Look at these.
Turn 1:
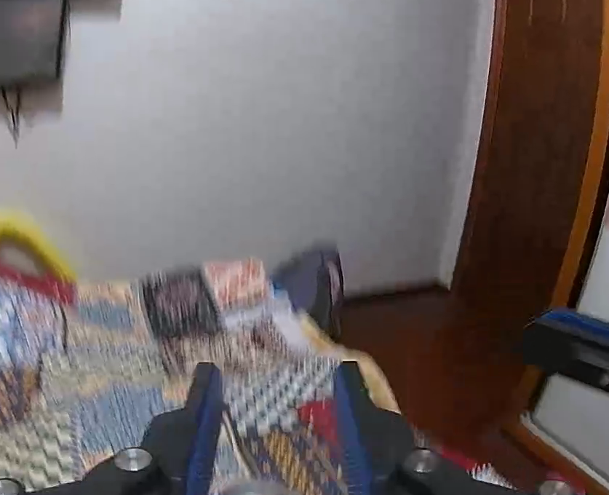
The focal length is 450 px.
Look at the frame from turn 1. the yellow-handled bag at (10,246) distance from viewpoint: 125 cm
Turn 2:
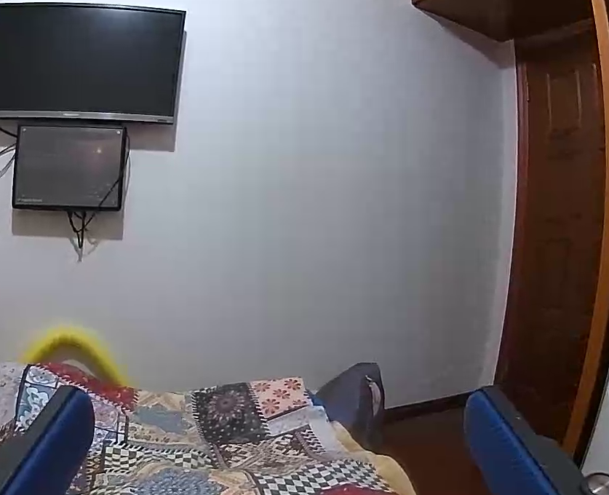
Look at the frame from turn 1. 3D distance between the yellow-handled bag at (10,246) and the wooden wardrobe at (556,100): 226 cm
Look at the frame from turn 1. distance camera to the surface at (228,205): 167 cm
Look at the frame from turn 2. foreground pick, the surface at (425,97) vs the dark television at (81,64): the dark television at (81,64)
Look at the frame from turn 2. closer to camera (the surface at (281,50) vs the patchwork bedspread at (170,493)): the patchwork bedspread at (170,493)
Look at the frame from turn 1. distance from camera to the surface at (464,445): 133 cm
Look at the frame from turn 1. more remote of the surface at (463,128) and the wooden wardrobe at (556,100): the surface at (463,128)
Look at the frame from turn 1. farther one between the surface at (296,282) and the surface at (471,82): the surface at (471,82)
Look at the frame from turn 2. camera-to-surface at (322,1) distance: 177 cm
